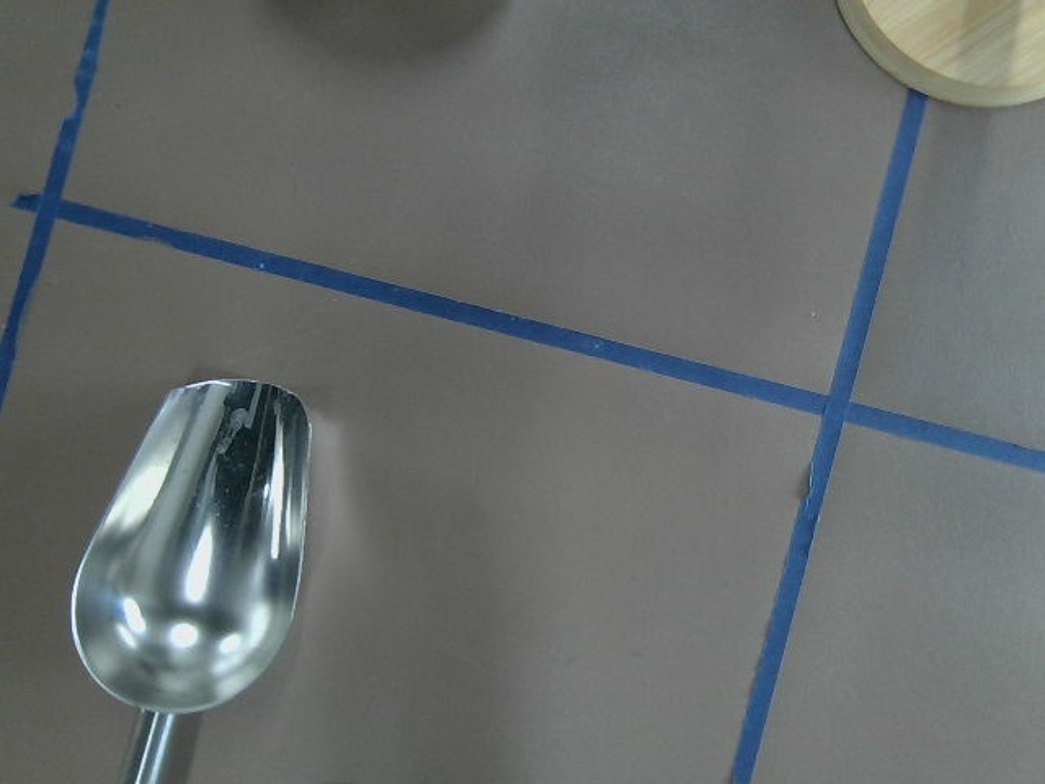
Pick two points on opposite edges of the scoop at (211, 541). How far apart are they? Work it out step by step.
True size ≈ 15.1 cm
Opposite edges: (129, 702), (289, 392)
Size in pixels = √((289 − 129)² + (702 − 392)²) = 349 px
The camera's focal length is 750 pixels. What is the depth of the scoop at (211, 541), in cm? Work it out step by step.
Depth = focal length × true size / size in pixels = 750 × 15.1 / 349 = 32.4 cm
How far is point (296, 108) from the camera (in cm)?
37.5
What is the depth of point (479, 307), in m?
0.371
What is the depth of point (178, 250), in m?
0.376
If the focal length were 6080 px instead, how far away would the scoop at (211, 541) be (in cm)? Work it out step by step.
Depth = focal length × true size / size in pixels = 6080 × 15.1 / 349 = 263.1 cm
